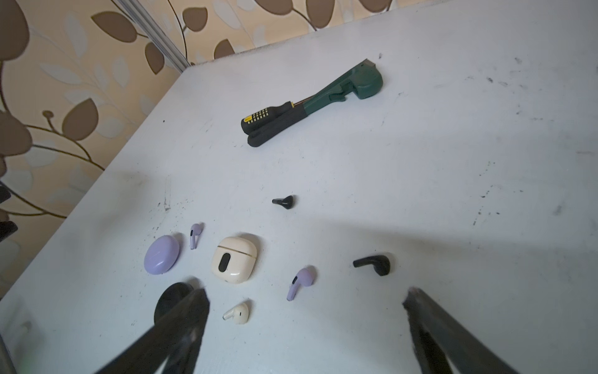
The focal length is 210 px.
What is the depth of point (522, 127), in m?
0.206
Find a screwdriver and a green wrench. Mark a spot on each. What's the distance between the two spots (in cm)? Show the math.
Screwdriver: at (265, 118), depth ≈ 34.0 cm
Green wrench: at (342, 88), depth ≈ 31.5 cm
Difference in the image plane ≈ 12.6 cm
Depth difference = 34.0 - 31.5 = 2.5 cm
Straight-line distance = sqrt(difference in the image plane^2 + depth difference^2) = sqrt(12.6^2 + 2.5^2) = 12.8 cm
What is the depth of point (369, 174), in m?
0.244
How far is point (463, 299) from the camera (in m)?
0.161
